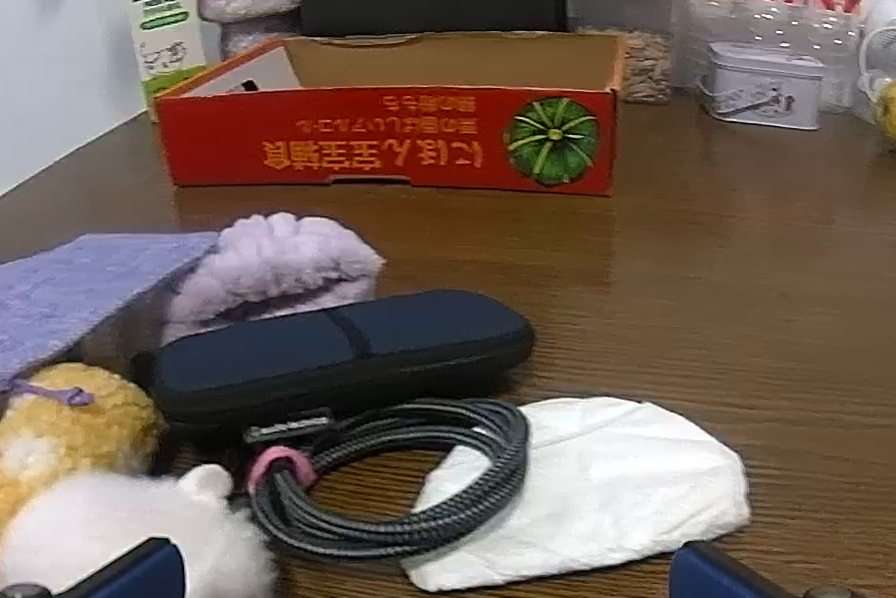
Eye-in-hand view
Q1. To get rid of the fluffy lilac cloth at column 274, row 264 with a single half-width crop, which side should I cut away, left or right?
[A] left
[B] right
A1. A

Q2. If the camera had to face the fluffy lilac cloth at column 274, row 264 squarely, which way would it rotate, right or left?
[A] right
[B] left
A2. B

